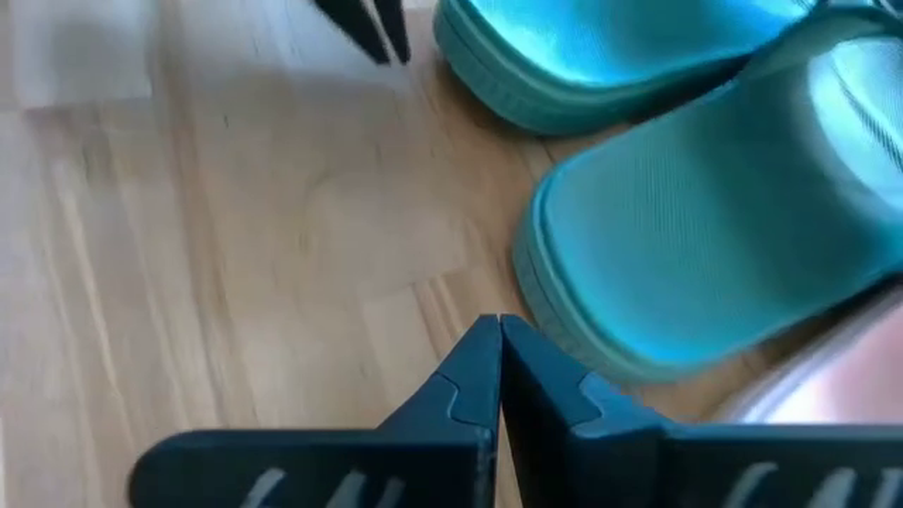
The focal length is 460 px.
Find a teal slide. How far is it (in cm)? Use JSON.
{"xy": [713, 226], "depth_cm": 16.3}
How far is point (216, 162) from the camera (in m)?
0.147
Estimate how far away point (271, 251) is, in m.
0.141
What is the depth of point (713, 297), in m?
0.150
